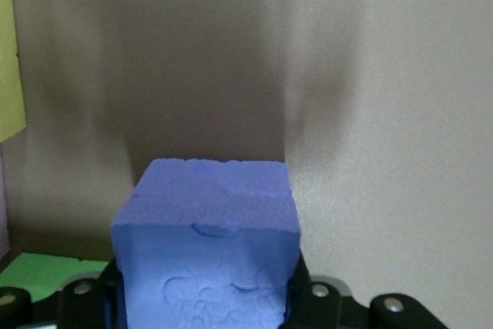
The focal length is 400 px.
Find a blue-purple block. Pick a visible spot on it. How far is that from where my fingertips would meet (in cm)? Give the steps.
Where the fingertips would meet: pixel (213, 267), depth ≈ 16.4 cm
Blue-purple block: pixel (206, 233), depth ≈ 12.0 cm
Forward = object depth - fingertip depth = 12.0 - 16.4 = -4.4 cm
Right of the fingertips ≈ 0.1 cm
Down from the fingertips ≈ -2.7 cm
Straight-line distance = sqrt(forward^2 + right^2 + down^2) = sqrt((-4.4)^2 + 0.1^2 + (-2.7)^2) = 5.2 cm
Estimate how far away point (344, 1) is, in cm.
15.3
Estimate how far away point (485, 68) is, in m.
0.16
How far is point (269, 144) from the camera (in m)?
0.17
